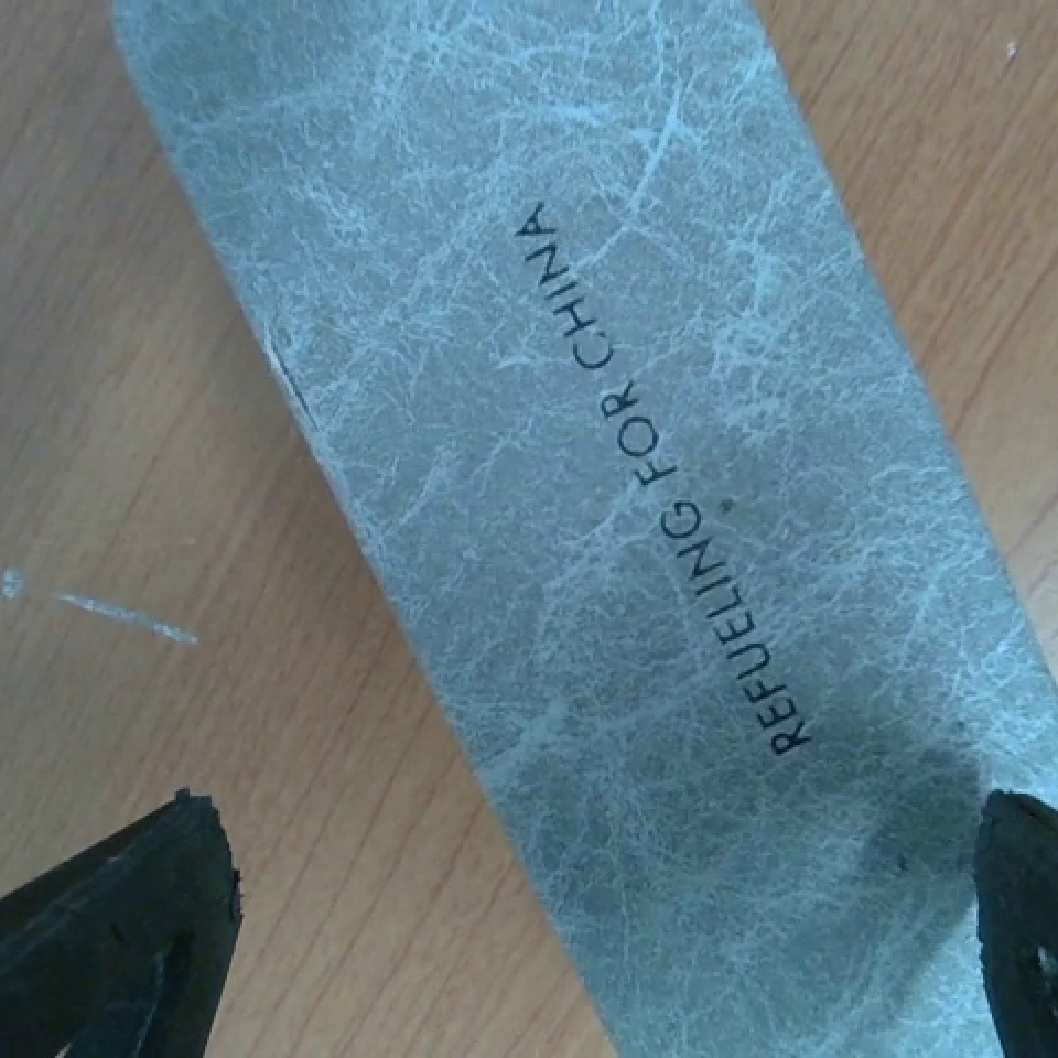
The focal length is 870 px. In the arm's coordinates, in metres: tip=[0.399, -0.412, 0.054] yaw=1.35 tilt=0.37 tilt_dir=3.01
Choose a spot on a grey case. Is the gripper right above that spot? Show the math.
Grey case: at (543, 258)
Going straight down, the gripper lands at: (601, 832)
Offset right in the image: about -0.005 m
Offset up in the image: about 0.064 m
Image right, in the arm's axes = (cos(yaw), sin(yaw)) = (cos(1.35), sin(1.35)) = (0.219, 0.976)
Image up, in the arm's axes = (-sin(yaw), cos(yaw)) = (-0.976, 0.219)
Move = offset right * image right + offset up * image up = -0.005 * (0.219, 0.976) + 0.064 * (-0.976, 0.219) = (-0.064, 0.009) m
Target = tip + move = (0.399, -0.412) + (-0.064, 0.009) = (0.335, -0.403) m
Length of the move = sqrt((-0.064)^2 + 0.009^2) = 0.065 m
Lined up (within 0.02 m)? 0.065 >= 0.02, so no
